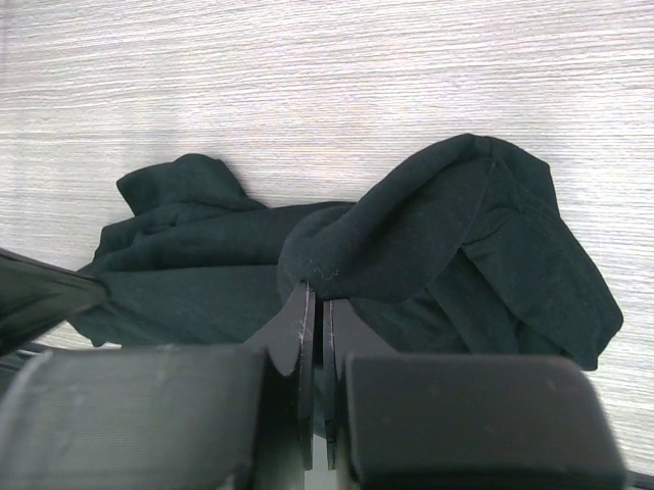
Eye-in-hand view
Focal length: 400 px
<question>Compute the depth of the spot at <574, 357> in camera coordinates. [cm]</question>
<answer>~24.9 cm</answer>
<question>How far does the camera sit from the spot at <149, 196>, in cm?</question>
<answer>~36.4 cm</answer>
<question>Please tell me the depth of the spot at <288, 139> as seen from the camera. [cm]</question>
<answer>~34.3 cm</answer>
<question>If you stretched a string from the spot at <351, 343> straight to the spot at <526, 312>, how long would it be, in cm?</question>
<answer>~20.3 cm</answer>
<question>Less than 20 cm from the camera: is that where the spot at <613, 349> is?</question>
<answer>nope</answer>
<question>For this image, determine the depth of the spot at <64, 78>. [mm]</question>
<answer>~417 mm</answer>
